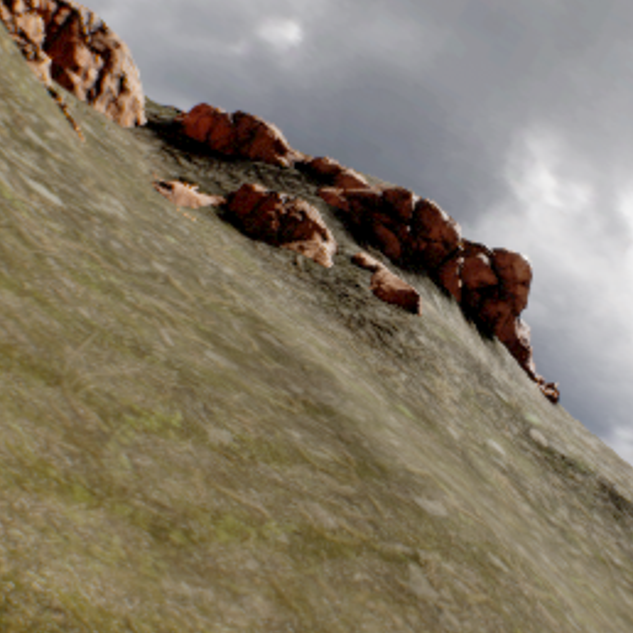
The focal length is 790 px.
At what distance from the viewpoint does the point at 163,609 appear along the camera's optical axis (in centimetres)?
1144

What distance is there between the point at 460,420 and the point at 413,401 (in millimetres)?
3067

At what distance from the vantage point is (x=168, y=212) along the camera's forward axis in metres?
36.8

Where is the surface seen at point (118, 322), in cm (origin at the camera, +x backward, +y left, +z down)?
(-2053, 457, 13)

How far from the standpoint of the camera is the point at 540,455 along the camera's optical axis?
37.5m

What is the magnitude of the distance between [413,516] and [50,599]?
11211 millimetres

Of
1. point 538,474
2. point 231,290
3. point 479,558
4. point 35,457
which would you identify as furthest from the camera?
point 538,474

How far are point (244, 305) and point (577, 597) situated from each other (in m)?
15.2

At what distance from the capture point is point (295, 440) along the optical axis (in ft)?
66.9

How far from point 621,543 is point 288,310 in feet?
59.2

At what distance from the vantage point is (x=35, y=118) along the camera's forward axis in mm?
31419

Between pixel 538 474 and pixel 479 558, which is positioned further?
pixel 538 474

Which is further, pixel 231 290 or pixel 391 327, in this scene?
pixel 391 327

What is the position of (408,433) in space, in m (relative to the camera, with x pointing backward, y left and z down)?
(-27.37, -3.39, 4.06)

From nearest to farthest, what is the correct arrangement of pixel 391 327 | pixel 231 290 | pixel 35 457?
1. pixel 35 457
2. pixel 231 290
3. pixel 391 327

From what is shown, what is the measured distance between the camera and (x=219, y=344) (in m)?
24.2

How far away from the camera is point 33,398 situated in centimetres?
1429

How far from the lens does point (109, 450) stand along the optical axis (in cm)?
1458

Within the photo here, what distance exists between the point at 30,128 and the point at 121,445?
18869 millimetres

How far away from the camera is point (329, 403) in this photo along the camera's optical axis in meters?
24.5

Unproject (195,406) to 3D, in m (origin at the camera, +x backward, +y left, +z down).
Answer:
(-18.78, 2.54, 2.02)

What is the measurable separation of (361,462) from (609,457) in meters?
37.8

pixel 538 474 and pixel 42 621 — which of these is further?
pixel 538 474
